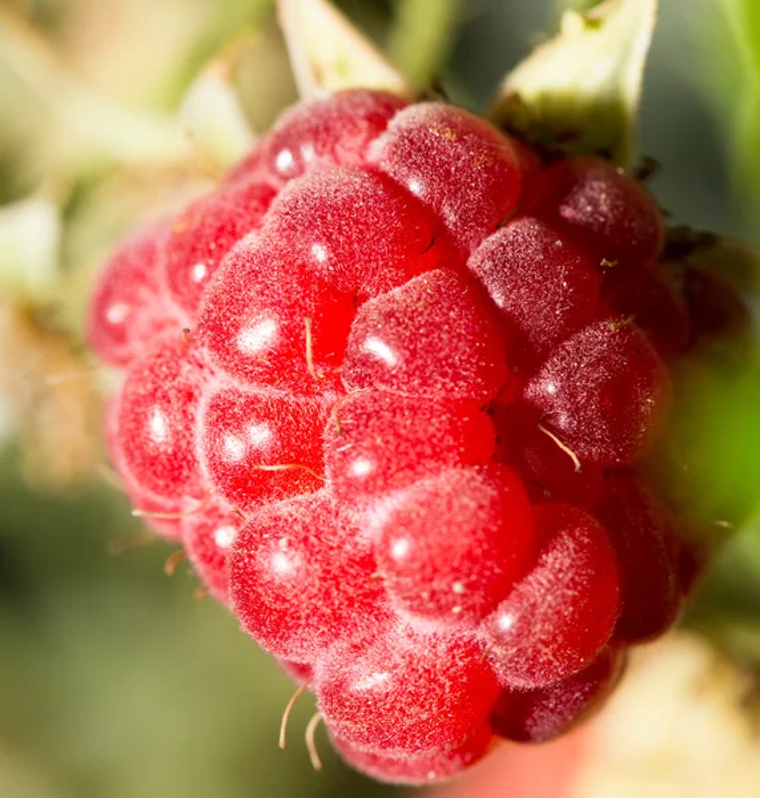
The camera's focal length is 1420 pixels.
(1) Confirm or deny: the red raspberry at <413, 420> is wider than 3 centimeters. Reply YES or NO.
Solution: NO
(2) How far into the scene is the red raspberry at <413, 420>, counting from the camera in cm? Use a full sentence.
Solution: Along the camera's viewing axis, the red raspberry at <413, 420> is 3.6 centimeters out.
